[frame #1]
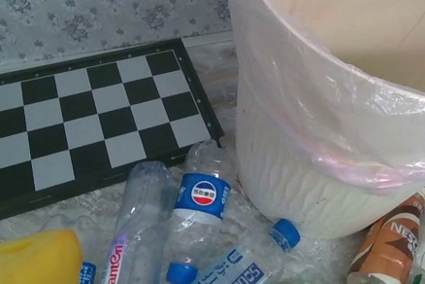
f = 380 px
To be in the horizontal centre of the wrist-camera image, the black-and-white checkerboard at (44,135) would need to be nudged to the right.
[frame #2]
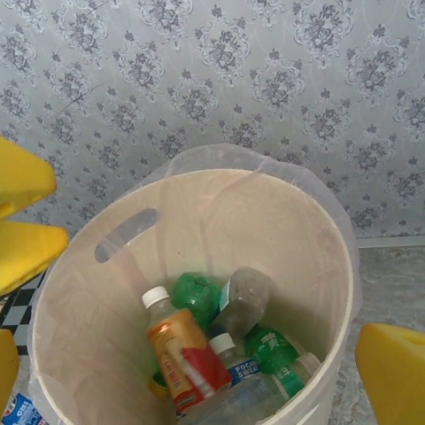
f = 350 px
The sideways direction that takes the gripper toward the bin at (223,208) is right.
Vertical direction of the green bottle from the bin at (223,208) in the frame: down
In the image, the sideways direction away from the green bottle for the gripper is left.
